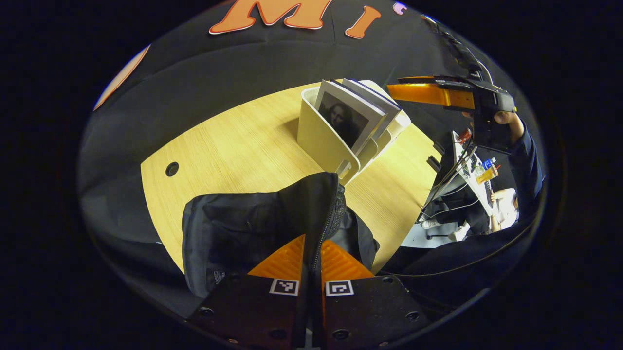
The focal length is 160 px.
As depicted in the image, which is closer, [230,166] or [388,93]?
[230,166]

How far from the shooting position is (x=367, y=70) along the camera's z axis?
635 mm

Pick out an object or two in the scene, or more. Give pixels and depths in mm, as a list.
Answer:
- wooden table (229,146): 429 mm
- black schoolbag (253,224): 296 mm

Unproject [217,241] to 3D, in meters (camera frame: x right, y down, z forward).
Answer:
(-0.192, 0.149, 0.256)

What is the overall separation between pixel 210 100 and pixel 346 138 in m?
0.477

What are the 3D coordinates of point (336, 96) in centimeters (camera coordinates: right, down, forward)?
(5.4, -19.4, 28.3)

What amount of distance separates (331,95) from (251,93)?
39.5cm

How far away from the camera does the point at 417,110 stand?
935 mm

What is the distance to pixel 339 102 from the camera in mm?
285

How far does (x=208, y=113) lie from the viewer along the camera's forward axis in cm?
44.1

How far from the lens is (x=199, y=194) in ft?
1.138

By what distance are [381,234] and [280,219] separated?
0.905 ft

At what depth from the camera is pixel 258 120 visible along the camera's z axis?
0.495m

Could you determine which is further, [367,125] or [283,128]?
[283,128]

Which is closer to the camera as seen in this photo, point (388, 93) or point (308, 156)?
point (308, 156)

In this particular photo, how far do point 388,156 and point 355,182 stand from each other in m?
0.203

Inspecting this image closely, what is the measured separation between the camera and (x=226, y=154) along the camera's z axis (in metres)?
0.416

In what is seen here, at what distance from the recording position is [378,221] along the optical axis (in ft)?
1.275
